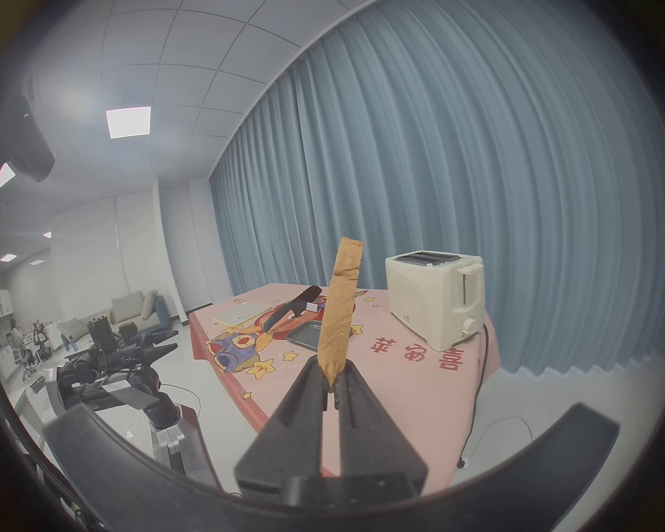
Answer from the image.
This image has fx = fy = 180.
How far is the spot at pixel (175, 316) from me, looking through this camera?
2.91 meters.
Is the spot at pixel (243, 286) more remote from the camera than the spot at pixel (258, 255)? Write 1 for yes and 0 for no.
1
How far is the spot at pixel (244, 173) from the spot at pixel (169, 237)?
2.38 meters.
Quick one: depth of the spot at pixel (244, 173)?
2.19 meters.
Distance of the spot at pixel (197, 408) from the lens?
1.00 meters.
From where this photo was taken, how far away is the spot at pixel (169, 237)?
2.92 meters.
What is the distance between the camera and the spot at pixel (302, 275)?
1.80 meters.
